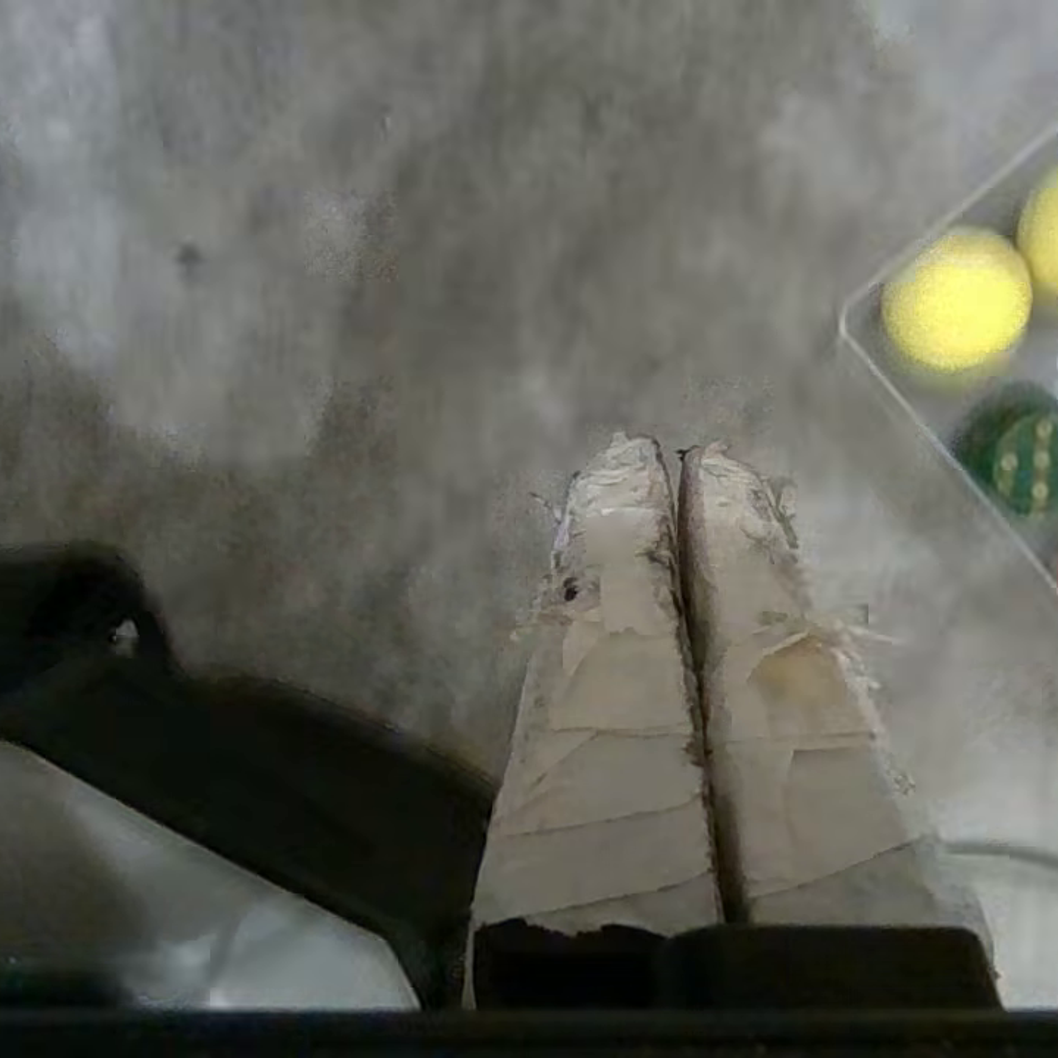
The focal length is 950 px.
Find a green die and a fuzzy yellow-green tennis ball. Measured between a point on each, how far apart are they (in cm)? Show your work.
Green die: pixel (1027, 445), depth ≈ 44.1 cm
Fuzzy yellow-green tennis ball: pixel (955, 303), depth ≈ 41.9 cm
Offset in the image plane ≈ 7.5 cm
Depth offset = 44.1 − 41.9 = 2.2 cm
Straight-line distance = √(offset in the image plane² + depth offset²) = √(7.5² + 2.2²) = 7.8 cm
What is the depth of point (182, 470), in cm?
52.9
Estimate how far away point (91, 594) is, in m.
0.52
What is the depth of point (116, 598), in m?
0.53
